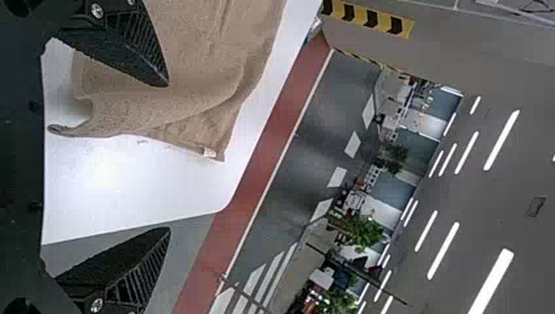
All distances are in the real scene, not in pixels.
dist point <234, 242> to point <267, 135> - 4.3ft
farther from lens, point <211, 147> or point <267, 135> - point <267, 135>
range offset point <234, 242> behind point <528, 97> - 3.3ft
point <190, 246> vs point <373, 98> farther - point <373, 98>
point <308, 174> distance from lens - 15.6ft
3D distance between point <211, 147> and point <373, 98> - 23.5ft
